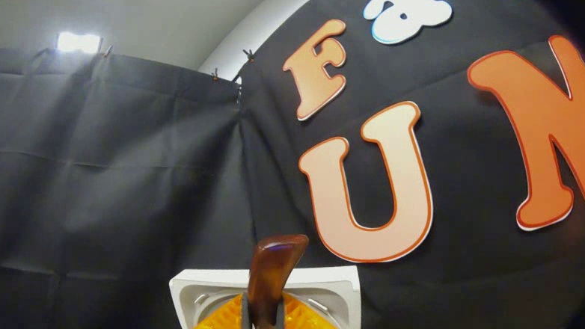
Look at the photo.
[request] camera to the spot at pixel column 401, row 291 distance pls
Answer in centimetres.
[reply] 29.7cm
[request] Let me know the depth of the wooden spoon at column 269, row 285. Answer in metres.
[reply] 0.108m
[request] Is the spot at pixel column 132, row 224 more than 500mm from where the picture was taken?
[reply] yes
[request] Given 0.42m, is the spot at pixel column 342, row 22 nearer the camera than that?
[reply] no
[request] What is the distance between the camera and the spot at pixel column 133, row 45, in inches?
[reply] 70.4in
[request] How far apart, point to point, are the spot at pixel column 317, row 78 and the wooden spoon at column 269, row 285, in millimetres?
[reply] 641mm
